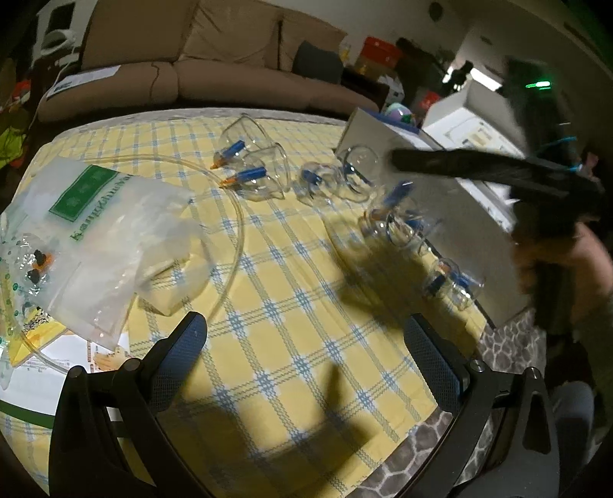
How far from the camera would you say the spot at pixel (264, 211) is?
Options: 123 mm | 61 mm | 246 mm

246 mm

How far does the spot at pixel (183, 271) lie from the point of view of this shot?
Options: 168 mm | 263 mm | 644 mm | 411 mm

168 mm

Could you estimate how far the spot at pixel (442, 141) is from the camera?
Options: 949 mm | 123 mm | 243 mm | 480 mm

480 mm

